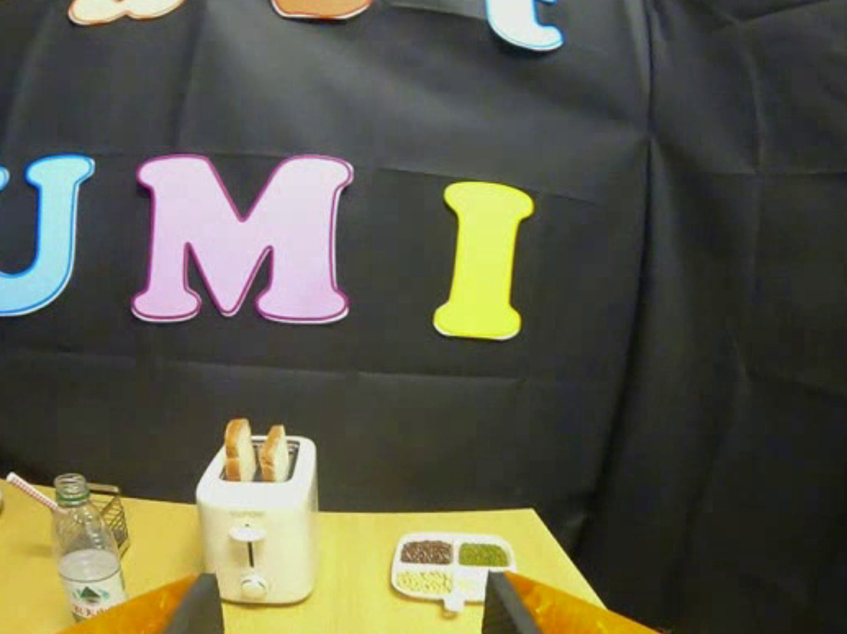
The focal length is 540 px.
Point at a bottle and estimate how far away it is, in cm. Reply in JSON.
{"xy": [87, 561], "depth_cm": 42.1}
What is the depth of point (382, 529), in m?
0.756
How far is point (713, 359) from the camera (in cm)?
79.3
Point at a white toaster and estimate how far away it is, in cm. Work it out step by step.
Position in the image: (254, 511)
Endpoints: (200, 520), (317, 520)
Size in the image = 317 - 200 = 117 px
Real size ≈ 12.3 cm
Depth = focal length × real size / size in the image = 540 × 12.3 / 117 = 56.8 cm
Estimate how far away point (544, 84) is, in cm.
81.8
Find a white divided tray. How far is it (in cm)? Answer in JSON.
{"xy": [430, 577], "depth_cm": 60.2}
